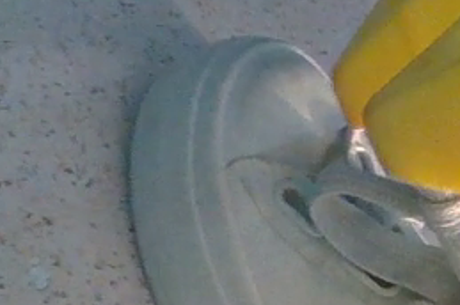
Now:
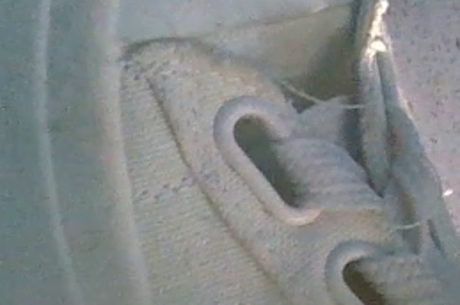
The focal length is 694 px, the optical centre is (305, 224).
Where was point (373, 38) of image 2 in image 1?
[355, 144]
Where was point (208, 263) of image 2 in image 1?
[278, 258]
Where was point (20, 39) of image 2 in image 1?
[180, 169]
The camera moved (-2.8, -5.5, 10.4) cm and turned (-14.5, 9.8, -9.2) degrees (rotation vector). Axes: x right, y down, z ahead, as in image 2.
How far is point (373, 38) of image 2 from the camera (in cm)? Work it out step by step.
Match in image 1: (355, 144)
Lens distortion: small
Corrected for the turn = (355, 144) rotated by (14.5, -9.8, 9.2) degrees = (263, -43)
Shift in x = 263 − 373 = -110 px
Pixels from centre = 263 − 305 = -42 px
Depth = (focal length × move right − pixels from centre × move ahead) ÷ shift = (694 × (-2.8) − (-42) × 10.4) ÷ (-110) = (-1943.2 − (-436.8)) ÷ (-110) = -1506.4 ÷ (-110) = 13.7 cm
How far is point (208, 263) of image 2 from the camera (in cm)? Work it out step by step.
Match in image 1: (278, 258)
Lens distortion: small
Corrected for the turn = (278, 258) rotated by (14.5, -9.8, 9.2) degrees = (164, 65)
Shift in y = 65 − 263 = -198 px
Pixels from centre = 65 − 224 = -159 px
Depth = (focal length × move down − pixels from centre × move ahead) ÷ shift = (694 × (-5.5) − (-159) × 10.4) ÷ (-198) = (-3817 − (-1653.6)) ÷ (-198) = -2163.4 ÷ (-198) = 10.9 cm
